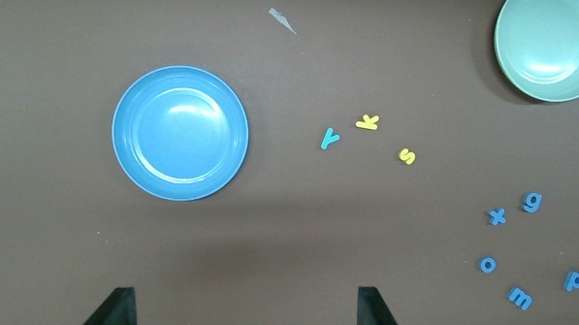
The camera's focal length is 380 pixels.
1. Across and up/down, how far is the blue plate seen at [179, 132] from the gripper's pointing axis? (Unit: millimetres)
left: 129mm / up: 57mm
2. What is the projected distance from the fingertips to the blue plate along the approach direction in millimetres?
~409mm
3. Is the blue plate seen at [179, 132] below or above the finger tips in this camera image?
above
